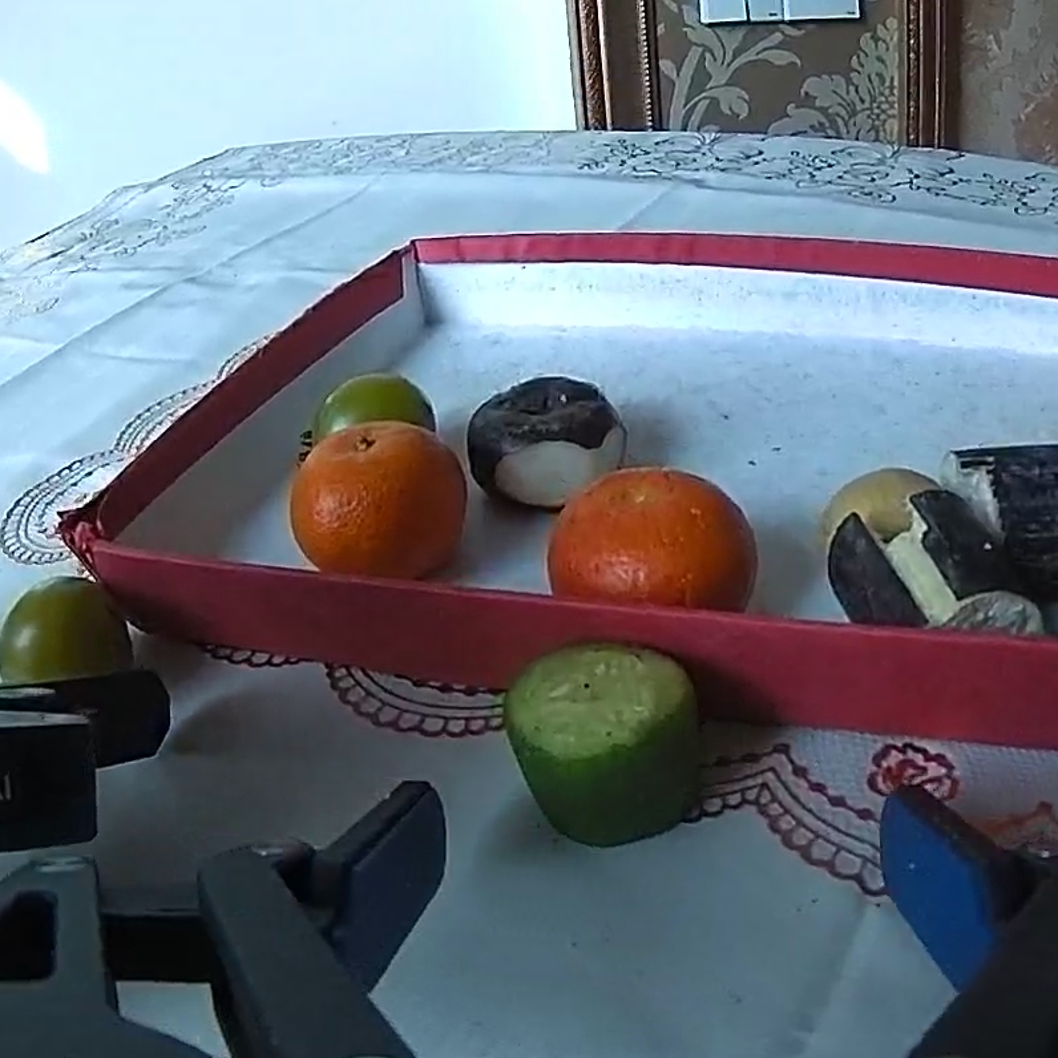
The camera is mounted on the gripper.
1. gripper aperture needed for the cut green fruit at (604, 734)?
3.1 centimeters
